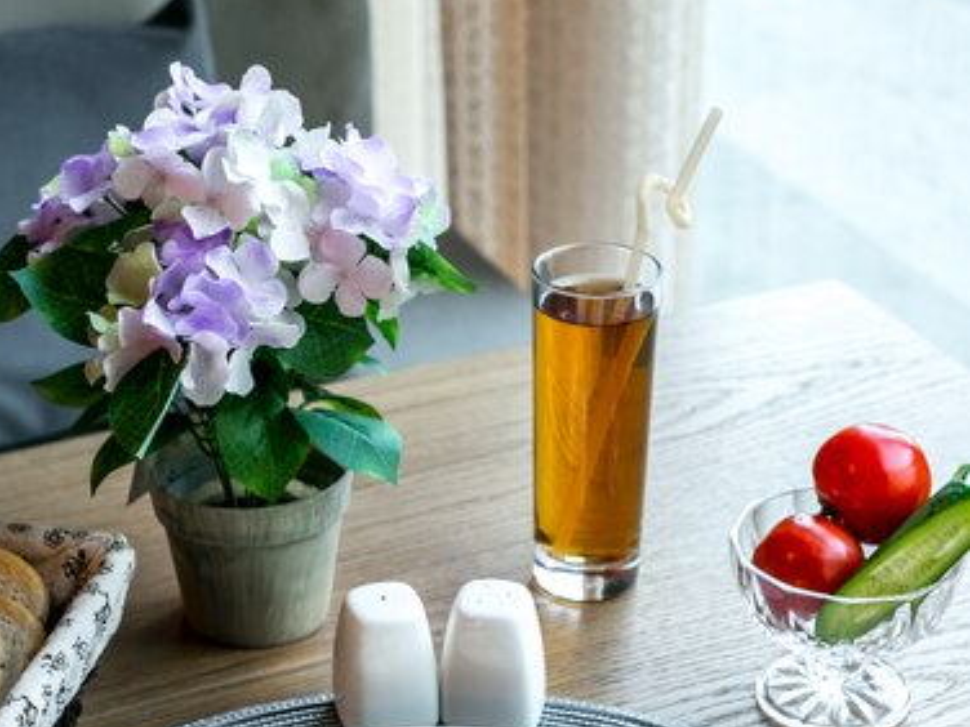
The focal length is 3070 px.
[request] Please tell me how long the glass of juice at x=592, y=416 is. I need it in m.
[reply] 0.17
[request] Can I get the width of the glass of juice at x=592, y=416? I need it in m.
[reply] 0.05
